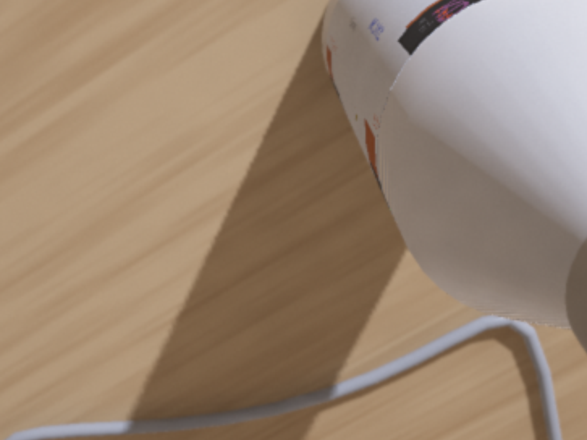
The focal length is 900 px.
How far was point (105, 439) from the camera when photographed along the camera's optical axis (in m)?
0.35

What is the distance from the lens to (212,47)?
11.50 inches

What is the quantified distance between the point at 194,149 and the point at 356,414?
0.404 ft

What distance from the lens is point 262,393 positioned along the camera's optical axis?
13.49 inches

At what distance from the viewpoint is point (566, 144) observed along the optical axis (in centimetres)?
13.8

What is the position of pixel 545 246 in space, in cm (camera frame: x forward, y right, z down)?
(13.6, 3.7, 0.4)

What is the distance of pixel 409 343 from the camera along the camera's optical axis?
0.34m

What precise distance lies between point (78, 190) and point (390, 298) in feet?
0.39

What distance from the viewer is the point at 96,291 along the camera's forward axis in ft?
1.05

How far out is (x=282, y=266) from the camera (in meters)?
0.32

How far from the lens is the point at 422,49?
0.18m

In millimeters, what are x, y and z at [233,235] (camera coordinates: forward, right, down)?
(317, -21, 5)
